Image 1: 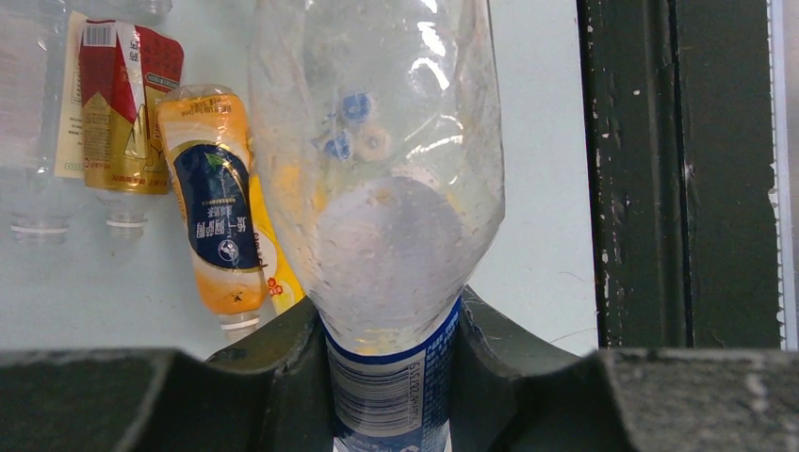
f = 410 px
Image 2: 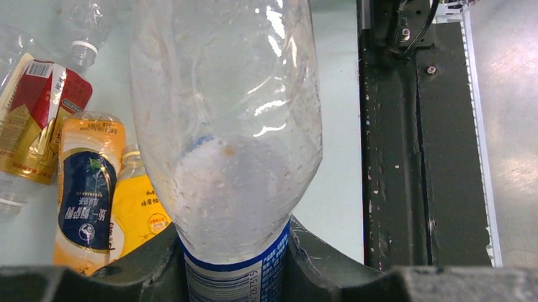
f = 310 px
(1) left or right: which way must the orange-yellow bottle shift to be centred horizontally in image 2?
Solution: right
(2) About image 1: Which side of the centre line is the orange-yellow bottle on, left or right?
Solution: left
